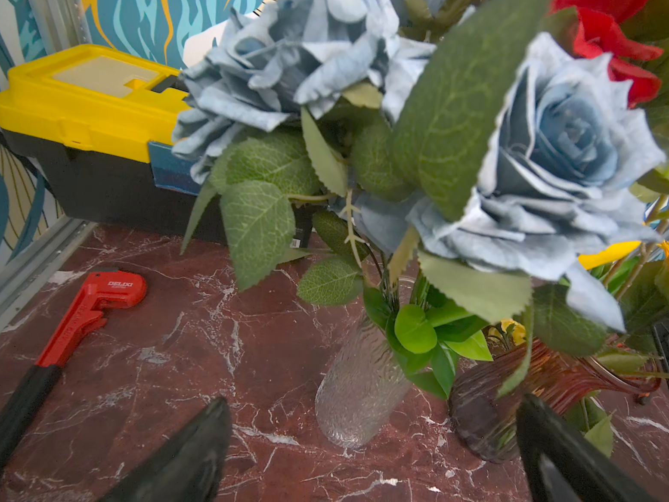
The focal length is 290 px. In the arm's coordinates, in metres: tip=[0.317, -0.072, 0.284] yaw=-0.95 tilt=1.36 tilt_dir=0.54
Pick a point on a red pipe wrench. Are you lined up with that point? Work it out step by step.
Red pipe wrench: at (87, 312)
Where the gripper would land, going straight down: (374, 406)
Offset right in the image: about -0.237 m
Offset up in the image: about 0.157 m
Image right, in the arm's axes = (cos(yaw), sin(yaw)) = (cos(-0.95), sin(-0.95)) = (0.582, -0.813)
Image up, in the arm's axes = (-sin(yaw), cos(yaw)) = (0.813, 0.582)
Move = offset right * image right + offset up * image up = -0.237 * (0.582, -0.813) + 0.157 * (0.813, 0.582) = (-0.010, 0.284) m
Target = tip + move = (0.317, -0.072) + (-0.010, 0.284) = (0.307, 0.212) m
Distance to move = sqrt((-0.010)^2 + 0.284^2) = 0.284 m
Lined up (within 0.02 m)? 0.284 >= 0.02, so no
